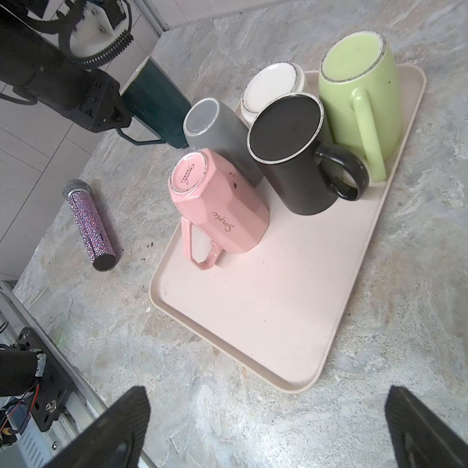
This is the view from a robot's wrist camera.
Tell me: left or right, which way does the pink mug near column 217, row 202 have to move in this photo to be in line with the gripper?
right
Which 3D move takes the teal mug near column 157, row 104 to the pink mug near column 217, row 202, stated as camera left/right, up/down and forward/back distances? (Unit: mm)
right by 112; down by 160; back by 126
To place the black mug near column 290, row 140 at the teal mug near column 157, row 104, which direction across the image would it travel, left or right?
left
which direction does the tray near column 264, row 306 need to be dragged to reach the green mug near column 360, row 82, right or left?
right
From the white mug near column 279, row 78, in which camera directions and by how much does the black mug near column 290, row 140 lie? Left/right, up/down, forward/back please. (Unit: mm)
right by 6; down by 90; back by 57
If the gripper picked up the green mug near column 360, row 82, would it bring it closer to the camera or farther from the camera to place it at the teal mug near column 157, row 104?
farther
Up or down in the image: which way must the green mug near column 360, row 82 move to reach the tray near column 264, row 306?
down
